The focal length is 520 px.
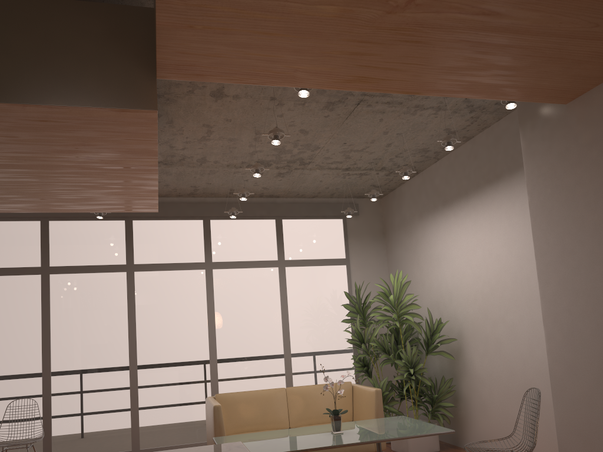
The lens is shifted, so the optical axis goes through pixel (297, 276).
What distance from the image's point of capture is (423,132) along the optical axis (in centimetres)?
533

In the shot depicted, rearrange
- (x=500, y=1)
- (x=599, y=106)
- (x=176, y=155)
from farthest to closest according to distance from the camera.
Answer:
(x=176, y=155)
(x=599, y=106)
(x=500, y=1)

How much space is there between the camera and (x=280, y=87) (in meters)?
4.17

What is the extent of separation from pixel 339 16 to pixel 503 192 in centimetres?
341

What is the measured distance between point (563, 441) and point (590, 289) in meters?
1.07

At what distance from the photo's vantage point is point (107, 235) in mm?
6790

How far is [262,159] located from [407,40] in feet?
11.3

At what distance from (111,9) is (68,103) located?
570 millimetres

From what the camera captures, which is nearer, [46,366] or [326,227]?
[46,366]

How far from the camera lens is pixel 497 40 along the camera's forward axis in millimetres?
2571

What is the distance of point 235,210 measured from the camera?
6.39 m

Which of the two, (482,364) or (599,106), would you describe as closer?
(599,106)

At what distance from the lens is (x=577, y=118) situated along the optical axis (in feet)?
10.9

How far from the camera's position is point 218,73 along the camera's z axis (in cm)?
271

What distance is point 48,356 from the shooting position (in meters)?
6.42

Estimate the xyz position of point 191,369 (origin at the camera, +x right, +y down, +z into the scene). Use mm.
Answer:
(-1398, 1224, 6846)

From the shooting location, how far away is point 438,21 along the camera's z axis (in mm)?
2380

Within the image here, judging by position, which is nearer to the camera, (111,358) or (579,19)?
(579,19)

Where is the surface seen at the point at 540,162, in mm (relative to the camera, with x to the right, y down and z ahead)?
(1702, -802, 3645)

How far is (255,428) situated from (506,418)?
8.58 feet

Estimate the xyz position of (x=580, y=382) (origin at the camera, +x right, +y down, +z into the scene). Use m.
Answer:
(1.83, 0.69, 3.37)

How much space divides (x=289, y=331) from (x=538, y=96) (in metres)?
4.71

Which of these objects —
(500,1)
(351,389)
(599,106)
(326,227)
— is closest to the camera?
(500,1)
